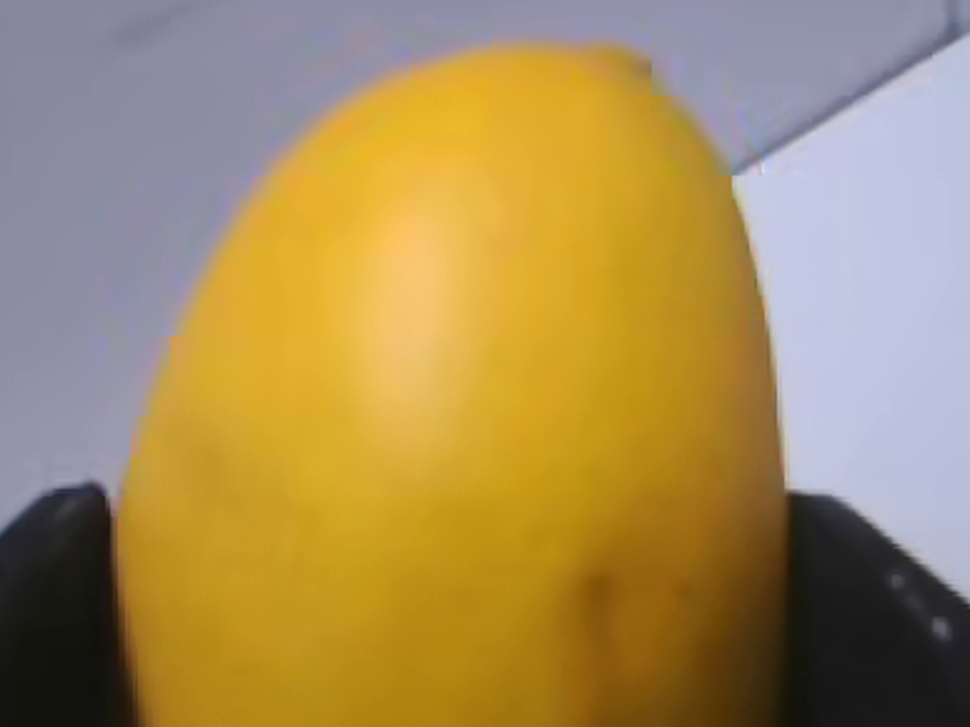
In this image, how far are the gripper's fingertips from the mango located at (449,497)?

I'd put it at 1.6 in.

